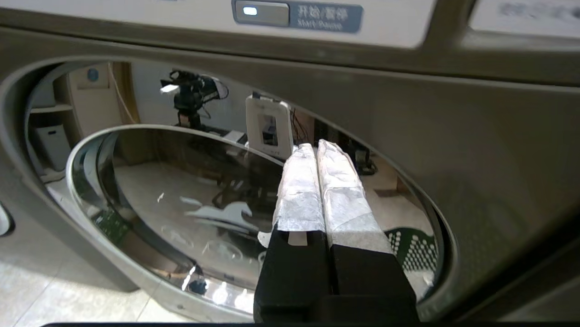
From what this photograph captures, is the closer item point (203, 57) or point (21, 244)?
point (203, 57)

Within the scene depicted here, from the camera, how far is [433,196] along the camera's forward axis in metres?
0.21

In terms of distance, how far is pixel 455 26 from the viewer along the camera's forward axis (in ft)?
0.43

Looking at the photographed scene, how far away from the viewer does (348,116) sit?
176 mm

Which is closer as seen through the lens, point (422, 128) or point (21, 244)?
point (422, 128)

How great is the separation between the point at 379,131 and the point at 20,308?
1.22 meters

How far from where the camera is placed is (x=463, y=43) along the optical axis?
0.13 metres

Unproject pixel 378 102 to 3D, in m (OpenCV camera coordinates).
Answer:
(0.048, -0.034, 0.165)

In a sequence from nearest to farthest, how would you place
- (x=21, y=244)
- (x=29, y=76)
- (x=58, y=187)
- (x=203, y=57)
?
(x=203, y=57), (x=29, y=76), (x=58, y=187), (x=21, y=244)

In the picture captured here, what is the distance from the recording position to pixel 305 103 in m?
0.17

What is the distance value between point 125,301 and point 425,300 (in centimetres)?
89.1

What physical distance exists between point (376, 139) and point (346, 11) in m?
0.08

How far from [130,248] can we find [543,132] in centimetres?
52.7

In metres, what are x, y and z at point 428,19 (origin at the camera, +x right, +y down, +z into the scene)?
(0.061, -0.063, 0.131)

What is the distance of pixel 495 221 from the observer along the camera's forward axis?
21.9 centimetres

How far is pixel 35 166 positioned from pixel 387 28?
416 millimetres

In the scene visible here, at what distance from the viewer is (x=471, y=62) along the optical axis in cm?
13.9

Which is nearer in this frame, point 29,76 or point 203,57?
point 203,57

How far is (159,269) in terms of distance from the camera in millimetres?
516

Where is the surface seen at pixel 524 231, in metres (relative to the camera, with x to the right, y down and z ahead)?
(0.176, 0.051, 0.223)

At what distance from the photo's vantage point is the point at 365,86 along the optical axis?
0.525 feet

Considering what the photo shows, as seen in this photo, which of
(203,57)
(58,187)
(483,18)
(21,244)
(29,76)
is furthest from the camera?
(21,244)

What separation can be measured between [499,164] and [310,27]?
0.447 feet
